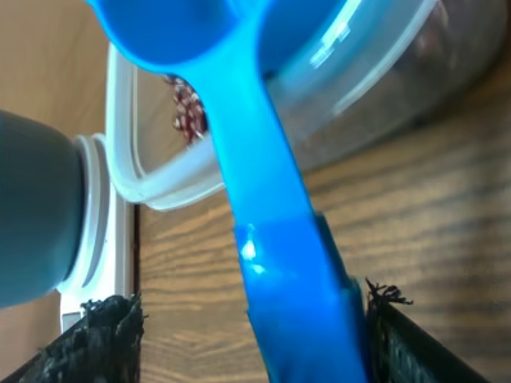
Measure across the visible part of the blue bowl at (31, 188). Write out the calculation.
Physical size: about 13.8 cm
Opposite edges: (19, 302), (39, 124)
Size in pixels = sqrt((39 - 19)^2 + (302 - 124)^2) = 179 px
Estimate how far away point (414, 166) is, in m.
0.146
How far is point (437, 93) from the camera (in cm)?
12.6
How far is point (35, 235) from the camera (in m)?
0.294
